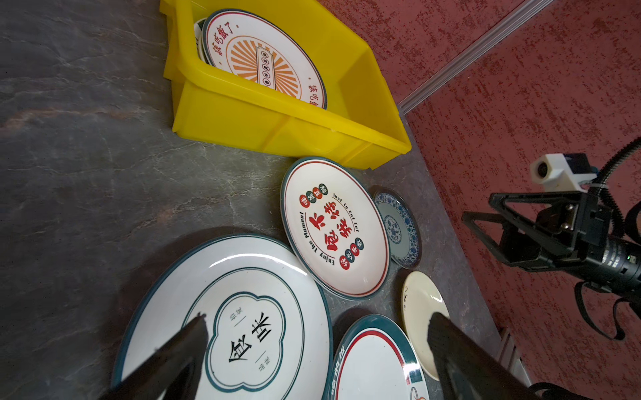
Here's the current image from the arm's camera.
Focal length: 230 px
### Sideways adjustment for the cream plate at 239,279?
74mm left

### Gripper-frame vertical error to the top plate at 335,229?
98mm down

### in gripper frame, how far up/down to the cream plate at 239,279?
76mm down

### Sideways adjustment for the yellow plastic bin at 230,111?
81mm left

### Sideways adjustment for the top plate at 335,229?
28mm right

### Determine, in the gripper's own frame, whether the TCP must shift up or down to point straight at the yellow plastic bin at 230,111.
up

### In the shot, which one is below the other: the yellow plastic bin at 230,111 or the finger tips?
the finger tips

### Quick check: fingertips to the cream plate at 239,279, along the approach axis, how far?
102mm

